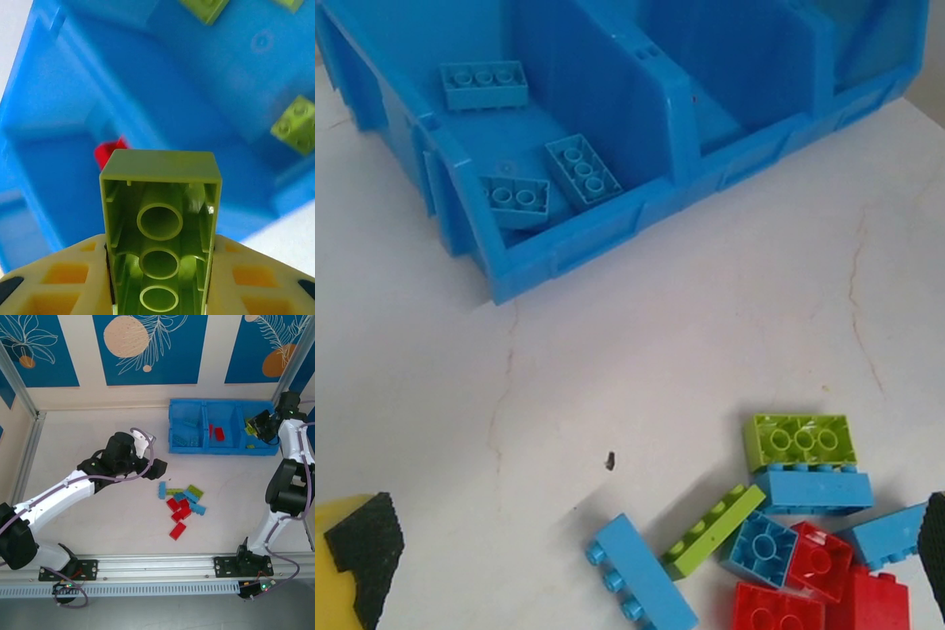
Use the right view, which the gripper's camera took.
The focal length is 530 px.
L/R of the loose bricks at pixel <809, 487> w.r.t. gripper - right
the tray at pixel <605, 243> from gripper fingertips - 283 mm
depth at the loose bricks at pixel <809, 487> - 300 mm
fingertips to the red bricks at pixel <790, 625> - 72 mm right; 187 mm down; 109 mm forward
